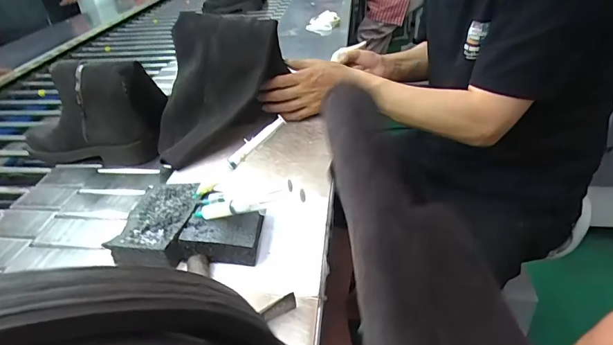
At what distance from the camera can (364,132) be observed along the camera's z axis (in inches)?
33.21

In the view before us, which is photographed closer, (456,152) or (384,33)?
(456,152)

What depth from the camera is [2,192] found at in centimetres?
75.8

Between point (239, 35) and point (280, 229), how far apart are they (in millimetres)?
312

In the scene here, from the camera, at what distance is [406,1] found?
222.1 cm

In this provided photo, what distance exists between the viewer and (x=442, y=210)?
32.8 cm

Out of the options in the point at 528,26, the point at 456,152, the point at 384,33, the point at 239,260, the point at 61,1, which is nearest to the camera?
the point at 239,260

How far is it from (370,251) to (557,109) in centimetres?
72.6

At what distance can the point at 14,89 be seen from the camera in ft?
3.988

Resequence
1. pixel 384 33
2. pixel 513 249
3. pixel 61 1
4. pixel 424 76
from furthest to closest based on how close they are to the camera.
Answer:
pixel 384 33 > pixel 61 1 > pixel 424 76 > pixel 513 249

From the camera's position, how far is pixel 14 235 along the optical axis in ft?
2.104

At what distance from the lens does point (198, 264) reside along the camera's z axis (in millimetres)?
459

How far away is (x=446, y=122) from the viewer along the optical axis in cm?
67.1

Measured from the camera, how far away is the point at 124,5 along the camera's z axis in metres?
2.254

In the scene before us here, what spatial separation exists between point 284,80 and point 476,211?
1.368ft

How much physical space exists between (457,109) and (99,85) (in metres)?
0.615

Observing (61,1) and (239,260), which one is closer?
(239,260)

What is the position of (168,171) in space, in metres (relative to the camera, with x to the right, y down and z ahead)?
(-0.255, -0.002, 0.763)

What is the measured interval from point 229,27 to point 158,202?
28.8 centimetres

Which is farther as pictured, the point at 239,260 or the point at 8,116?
the point at 8,116

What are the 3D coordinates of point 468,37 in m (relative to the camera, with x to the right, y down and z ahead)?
(0.281, -0.233, 0.714)

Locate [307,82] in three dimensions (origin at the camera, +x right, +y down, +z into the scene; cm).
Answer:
(0.2, -16.0, 73.1)

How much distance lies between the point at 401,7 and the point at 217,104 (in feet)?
6.096
